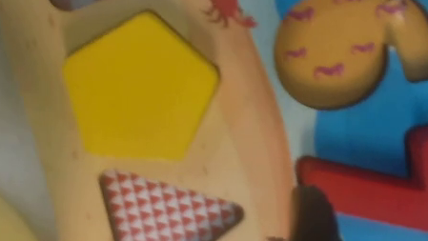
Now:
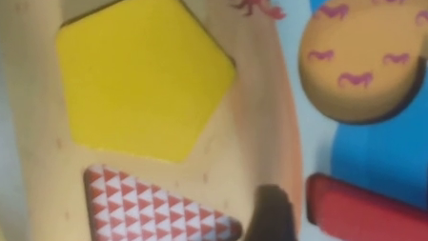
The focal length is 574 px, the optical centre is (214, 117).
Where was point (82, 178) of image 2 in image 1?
[98, 183]
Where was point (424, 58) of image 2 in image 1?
[387, 45]
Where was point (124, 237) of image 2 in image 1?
[141, 230]
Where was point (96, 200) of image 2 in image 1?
[113, 201]
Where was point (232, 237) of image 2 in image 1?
[236, 220]
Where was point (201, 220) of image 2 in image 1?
[207, 208]
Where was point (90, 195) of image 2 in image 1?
[107, 197]
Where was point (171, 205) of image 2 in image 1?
[179, 198]
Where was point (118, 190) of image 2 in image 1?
[131, 190]
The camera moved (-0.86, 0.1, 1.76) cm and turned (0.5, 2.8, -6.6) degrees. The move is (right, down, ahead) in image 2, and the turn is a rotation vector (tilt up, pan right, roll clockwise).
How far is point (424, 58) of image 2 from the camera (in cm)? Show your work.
Match in image 1: (387, 45)
Lens distortion: small
Without the rotation = (387, 45) rotated by (-0.5, -2.8, 6.6) degrees = (363, 69)
Parallax in x = 363 - 424 = -61 px
Pixels from centre = 363 - 214 = 149 px
Depth = (focal length × move right - pixels from centre × move ahead) / parallax = (574 × (-0.86) - 149 × 1.76) / (-61) = (-493.64 - 262.24) / (-61) = -755.88 / (-61) = 12.4 cm
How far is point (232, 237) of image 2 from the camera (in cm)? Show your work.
Match in image 1: (236, 220)
Lens distortion: small
Without the rotation = (236, 220) rotated by (-0.5, -2.8, 6.6) degrees = (196, 225)
Parallax in x = 196 - 232 = -36 px
Pixels from centre = 196 - 214 = -18 px
Depth = (focal length × move right - pixels from centre × move ahead) / parallax = (574 × (-0.86) - (-18) × 1.76) / (-36) = (-493.64 - (-31.68)) / (-36) = -461.96 / (-36) = 12.8 cm
